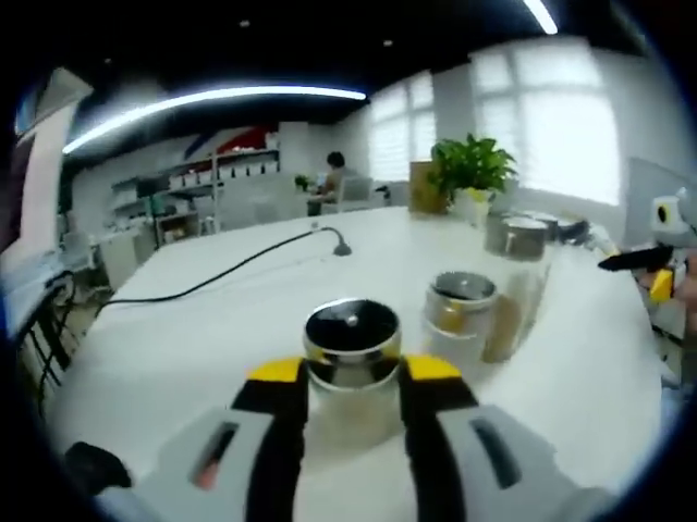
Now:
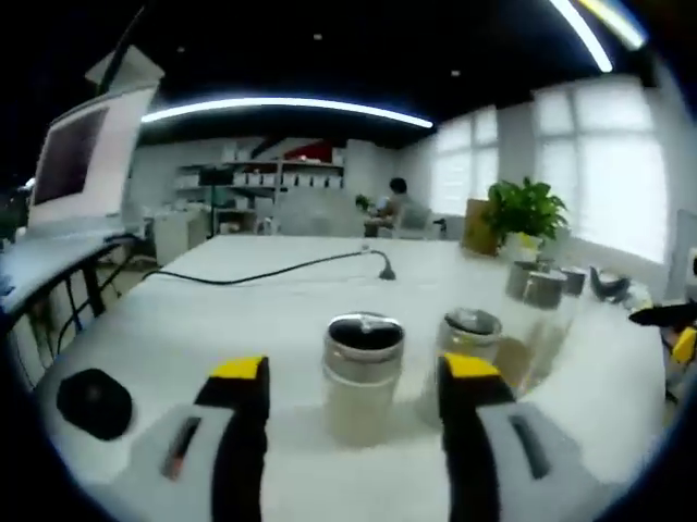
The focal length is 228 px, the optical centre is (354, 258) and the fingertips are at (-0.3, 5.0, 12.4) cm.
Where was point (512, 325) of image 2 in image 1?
[498, 282]
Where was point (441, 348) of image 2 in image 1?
[430, 321]
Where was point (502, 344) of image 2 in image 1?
[496, 305]
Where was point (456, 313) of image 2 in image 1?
[442, 280]
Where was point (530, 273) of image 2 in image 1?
[510, 225]
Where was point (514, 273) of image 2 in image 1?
[491, 227]
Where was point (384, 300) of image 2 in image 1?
[347, 277]
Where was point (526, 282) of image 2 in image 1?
[507, 235]
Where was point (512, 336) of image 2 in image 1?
[501, 294]
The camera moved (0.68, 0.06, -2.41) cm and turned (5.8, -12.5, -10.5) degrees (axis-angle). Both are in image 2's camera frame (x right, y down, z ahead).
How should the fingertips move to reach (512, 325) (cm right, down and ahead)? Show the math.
Same point in image 1: (498, 282)
Lens distortion: too large to triangulate
Estimated depth ≈ 14.1 cm
Right of the camera ≈ 12.3 cm
Down from the camera ≈ 5.3 cm
Offset = (right, down, depth) − fingertips = (12.3, 5.3, 14.1) − (-0.3, 5.0, 12.4) = (12.6, 0.3, 1.7) cm
Between the fingers? no
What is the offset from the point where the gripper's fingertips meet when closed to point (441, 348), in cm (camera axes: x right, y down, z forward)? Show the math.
Same point in image 1: (430, 321)
Lens distortion: too large to triangulate
Estimated depth ≈ 13.0 cm
Right of the camera ≈ 5.6 cm
Down from the camera ≈ 5.8 cm
Offset = (right, down, depth) − fingertips = (5.6, 5.8, 13.0) − (-0.3, 5.0, 12.4) = (5.9, 0.8, 0.6) cm
Between the fingers? no
